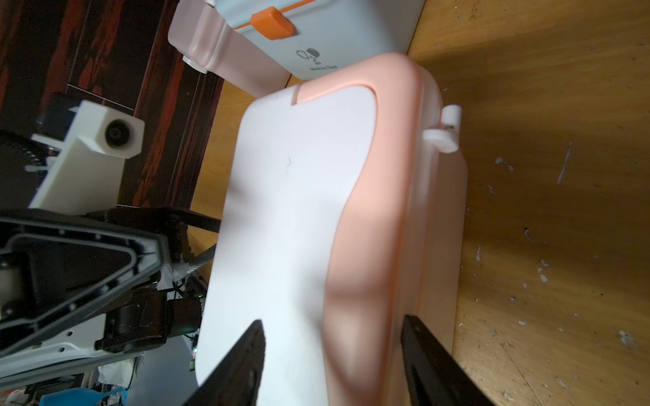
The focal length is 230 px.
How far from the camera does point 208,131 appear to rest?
2.288ft

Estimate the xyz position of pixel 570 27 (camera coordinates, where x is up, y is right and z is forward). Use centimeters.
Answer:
(13.3, 19.8, 18.6)

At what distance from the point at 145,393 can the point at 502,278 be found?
0.842m

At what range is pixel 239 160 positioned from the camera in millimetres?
175

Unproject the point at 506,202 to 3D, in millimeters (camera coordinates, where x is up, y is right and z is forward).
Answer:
(-1, 151, 193)

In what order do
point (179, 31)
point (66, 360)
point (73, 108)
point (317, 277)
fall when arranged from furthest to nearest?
1. point (179, 31)
2. point (66, 360)
3. point (73, 108)
4. point (317, 277)

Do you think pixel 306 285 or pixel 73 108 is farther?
pixel 73 108

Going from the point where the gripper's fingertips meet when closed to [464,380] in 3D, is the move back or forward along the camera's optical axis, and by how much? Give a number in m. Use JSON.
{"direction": "back", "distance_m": 0.030}

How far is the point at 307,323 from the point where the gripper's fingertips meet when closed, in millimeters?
16

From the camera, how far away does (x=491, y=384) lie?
7.07 inches

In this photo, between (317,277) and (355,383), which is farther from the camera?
(317,277)

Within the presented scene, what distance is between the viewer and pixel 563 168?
0.573 feet

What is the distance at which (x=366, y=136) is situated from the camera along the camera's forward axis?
0.346ft

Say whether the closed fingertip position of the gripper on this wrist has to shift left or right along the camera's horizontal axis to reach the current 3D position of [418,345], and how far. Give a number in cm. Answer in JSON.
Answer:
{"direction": "right", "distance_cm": 3.1}

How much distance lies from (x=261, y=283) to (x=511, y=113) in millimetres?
243

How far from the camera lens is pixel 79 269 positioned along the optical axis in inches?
4.68

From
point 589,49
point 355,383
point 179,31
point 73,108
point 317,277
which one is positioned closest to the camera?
point 355,383

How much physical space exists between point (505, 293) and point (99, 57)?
0.820 meters

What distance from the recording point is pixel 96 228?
12.0 centimetres

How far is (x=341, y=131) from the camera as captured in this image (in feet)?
0.377

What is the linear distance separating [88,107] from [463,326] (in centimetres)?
32.5

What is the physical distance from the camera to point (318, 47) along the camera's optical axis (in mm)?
275

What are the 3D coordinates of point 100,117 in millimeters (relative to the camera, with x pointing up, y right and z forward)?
(53, -155, 153)

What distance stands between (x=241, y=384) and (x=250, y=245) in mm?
82

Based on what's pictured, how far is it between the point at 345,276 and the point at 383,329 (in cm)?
2.3

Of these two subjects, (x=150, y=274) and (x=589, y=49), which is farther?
(x=589, y=49)

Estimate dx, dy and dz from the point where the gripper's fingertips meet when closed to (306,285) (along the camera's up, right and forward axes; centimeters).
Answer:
(1.2, -1.2, 1.6)
